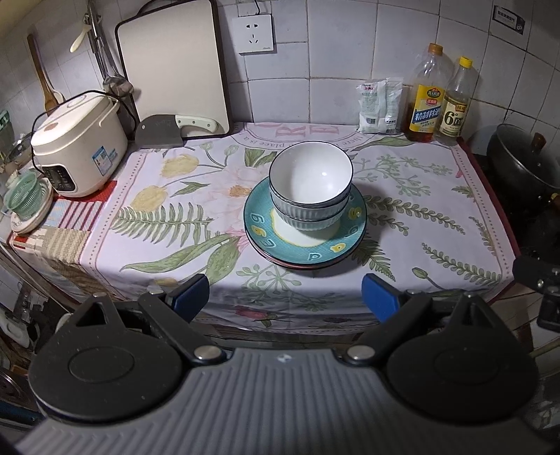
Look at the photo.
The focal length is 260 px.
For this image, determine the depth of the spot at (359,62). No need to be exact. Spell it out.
Five hundred sixteen millimetres.
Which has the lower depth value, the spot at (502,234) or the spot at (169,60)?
The spot at (502,234).
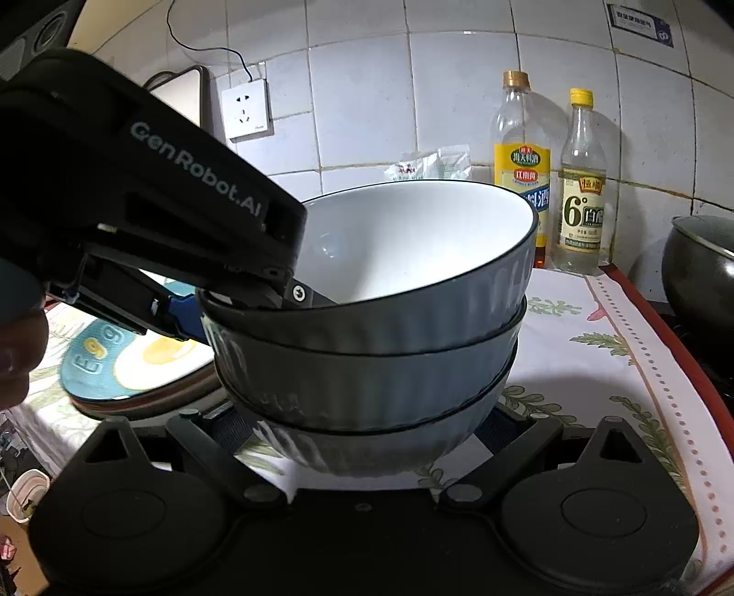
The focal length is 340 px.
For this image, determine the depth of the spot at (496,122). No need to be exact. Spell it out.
Three hundred fifty-eight millimetres.
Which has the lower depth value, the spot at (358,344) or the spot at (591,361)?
The spot at (358,344).
